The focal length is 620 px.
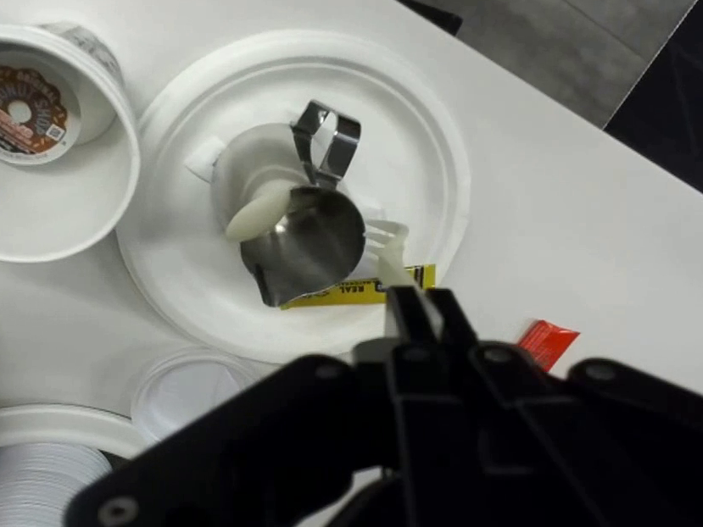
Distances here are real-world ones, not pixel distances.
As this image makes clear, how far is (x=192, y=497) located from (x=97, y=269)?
1.091ft

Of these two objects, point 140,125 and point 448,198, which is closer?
point 140,125

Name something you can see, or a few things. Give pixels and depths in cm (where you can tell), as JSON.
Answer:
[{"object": "silver jar", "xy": [309, 245], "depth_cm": 31.6}, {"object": "white spoon", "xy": [258, 215], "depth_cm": 26.8}, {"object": "white fork", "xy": [392, 257]}]

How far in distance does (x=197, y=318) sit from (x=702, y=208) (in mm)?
383

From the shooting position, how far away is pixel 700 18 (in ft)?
4.467

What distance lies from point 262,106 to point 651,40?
1267 mm

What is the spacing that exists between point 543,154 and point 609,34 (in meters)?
1.060

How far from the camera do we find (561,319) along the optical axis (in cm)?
51.1

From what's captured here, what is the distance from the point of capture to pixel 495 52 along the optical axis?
128.3 cm

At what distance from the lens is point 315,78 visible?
0.359 meters

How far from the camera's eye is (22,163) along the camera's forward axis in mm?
271

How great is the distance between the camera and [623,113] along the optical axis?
4.667 ft

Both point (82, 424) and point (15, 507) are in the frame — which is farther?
point (82, 424)

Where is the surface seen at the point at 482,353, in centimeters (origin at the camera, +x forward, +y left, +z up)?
(13.0, -2.7, -1.9)

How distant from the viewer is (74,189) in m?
0.280

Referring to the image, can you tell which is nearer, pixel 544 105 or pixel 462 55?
pixel 462 55

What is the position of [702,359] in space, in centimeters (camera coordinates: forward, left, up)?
(57.5, -30.8, -8.5)

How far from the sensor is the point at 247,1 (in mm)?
337
